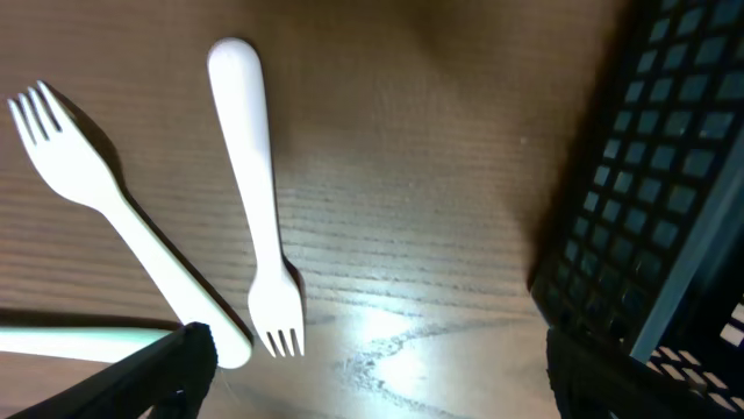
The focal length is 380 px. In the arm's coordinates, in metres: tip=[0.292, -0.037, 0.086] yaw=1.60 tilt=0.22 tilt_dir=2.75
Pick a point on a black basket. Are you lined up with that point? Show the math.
Black basket: at (639, 281)
Where the gripper would land: (355, 227)
Gap right in the image ≈ 0.099 m
Gap up in the image ≈ -0.001 m
Image right, in the arm's axes = (cos(yaw), sin(yaw)) = (cos(1.60), sin(1.60)) = (-0.029, 1.000)
Image up, in the arm's axes = (-sin(yaw), cos(yaw)) = (-1.000, -0.029)
Move = gap right · image right + gap up · image up = 0.099 · (-0.029, 1.000) + (-0.001) · (-1.000, -0.029) = (-0.002, 0.099) m
New position = tip + move = (0.292, -0.037) + (-0.002, 0.099) = (0.290, 0.062) m
Length of the move = √((-0.002)² + 0.099²) = 0.099 m
Lined up (within 0.02 m)? 0.099 ≥ 0.02, so no
